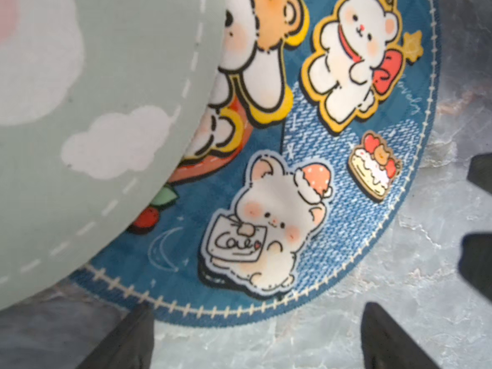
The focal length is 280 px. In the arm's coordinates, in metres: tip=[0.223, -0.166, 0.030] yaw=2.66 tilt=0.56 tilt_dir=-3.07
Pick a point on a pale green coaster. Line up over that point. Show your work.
Pale green coaster: pixel (21, 176)
Going straight down, the gripper lands at: (228, 292)
Gap right in the picture: about -0.058 m
Gap up in the picture: about 0.051 m
Picture right, in the arm's axes = (cos(yaw), sin(yaw)) = (cos(2.66), sin(2.66)) = (-0.886, 0.463)
Picture up, in the arm's axes = (-sin(yaw), cos(yaw)) = (-0.463, -0.886)
Move = gap right * picture right + gap up * picture up = -0.058 * (-0.886, 0.463) + 0.051 * (-0.463, -0.886) = (0.028, -0.072) m
Goal = tip + move = (0.223, -0.166) + (0.028, -0.072) = (0.251, -0.238) m
Distance to move = sqrt(0.028^2 + (-0.072)^2) = 0.077 m
Lined up to begin with (within 0.02 m)? 0.077 >= 0.02, so no
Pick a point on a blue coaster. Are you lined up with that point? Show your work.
Blue coaster: pixel (344, 184)
Going straight down, the gripper lands at: (228, 292)
Gap right in the picture: about 0.057 m
Gap up in the picture: about 0.034 m
Picture right, in the arm's axes = (cos(yaw), sin(yaw)) = (cos(2.66), sin(2.66)) = (-0.886, 0.463)
Picture up, in the arm's axes = (-sin(yaw), cos(yaw)) = (-0.463, -0.886)
Move = gap right * picture right + gap up * picture up = 0.057 * (-0.886, 0.463) + 0.034 * (-0.463, -0.886) = (-0.066, -0.004) m
Goal = tip + move = (0.223, -0.166) + (-0.066, -0.004) = (0.157, -0.170) m
Distance to move = sqrt((-0.066)^2 + (-0.004)^2) = 0.066 m
Lined up (within 0.02 m)? 0.066 >= 0.02, so no
